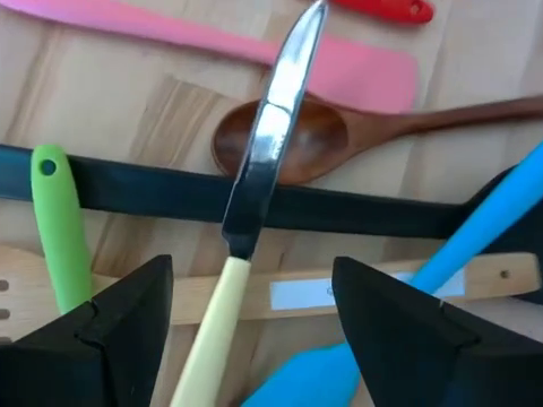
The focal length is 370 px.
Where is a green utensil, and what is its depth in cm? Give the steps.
Location: (58, 215)
Edges: (40, 232), (82, 223)
Size in the image = √((82 − 40)² + (232 − 223)²) = 43 px
Actual size ≈ 1.6 cm
Depth = focal length × actual size ÷ size in the image = 370 × 1.6 ÷ 43 = 13.8 cm
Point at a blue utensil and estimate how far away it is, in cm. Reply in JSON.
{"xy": [315, 380], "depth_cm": 16.4}
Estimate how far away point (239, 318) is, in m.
0.161
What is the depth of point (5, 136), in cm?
16.8
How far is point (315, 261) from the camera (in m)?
0.173
